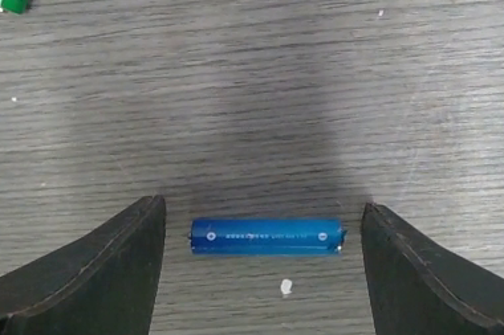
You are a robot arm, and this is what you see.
Input: How long is the blue battery in reality? Answer in millimeters.
Output: Approximately 43 mm
Input: Tell me how far into the scene the table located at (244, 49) sits, measured from the camera. Answer in millimeters.
Output: Approximately 145 mm
Input: the depth at the blue battery? Answer in millimeters.
Output: Approximately 143 mm
